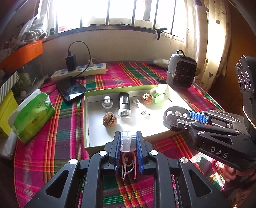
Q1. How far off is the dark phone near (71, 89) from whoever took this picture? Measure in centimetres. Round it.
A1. 27 centimeters

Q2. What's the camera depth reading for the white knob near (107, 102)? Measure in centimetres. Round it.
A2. 22 centimeters

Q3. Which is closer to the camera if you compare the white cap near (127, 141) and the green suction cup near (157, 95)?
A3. the white cap

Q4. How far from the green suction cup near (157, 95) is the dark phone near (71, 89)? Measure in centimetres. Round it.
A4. 25 centimeters

